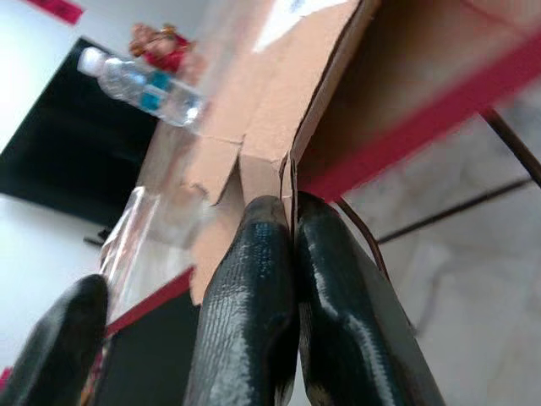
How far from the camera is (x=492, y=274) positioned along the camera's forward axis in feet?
2.708

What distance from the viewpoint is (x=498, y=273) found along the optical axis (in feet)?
2.684

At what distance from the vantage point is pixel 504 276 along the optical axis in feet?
2.655

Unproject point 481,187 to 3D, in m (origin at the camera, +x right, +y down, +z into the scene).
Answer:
(0.550, -0.038, 0.887)

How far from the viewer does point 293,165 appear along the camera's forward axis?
0.089 m

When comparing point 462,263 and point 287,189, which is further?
point 462,263

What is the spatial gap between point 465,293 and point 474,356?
0.146 meters

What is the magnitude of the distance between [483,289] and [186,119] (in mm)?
811

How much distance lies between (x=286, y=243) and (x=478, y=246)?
3.135ft

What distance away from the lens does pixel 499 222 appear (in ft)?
2.754

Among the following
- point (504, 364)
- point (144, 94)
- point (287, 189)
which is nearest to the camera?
point (287, 189)

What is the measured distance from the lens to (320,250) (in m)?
0.066

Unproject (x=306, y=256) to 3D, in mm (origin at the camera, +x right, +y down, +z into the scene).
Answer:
(7, 11, 66)

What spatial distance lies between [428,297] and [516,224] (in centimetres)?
28.3

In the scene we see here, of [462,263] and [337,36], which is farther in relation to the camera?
[462,263]

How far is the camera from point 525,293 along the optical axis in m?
0.777

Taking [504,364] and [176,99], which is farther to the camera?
[504,364]

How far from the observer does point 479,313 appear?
0.824m

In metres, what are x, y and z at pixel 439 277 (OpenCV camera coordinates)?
(0.455, 0.205, 0.919)

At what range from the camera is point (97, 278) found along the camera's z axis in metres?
0.136

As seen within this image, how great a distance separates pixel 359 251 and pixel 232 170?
0.079m

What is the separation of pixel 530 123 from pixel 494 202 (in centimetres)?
20.5

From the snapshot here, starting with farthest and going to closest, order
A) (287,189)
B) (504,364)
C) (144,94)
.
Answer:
(504,364)
(144,94)
(287,189)
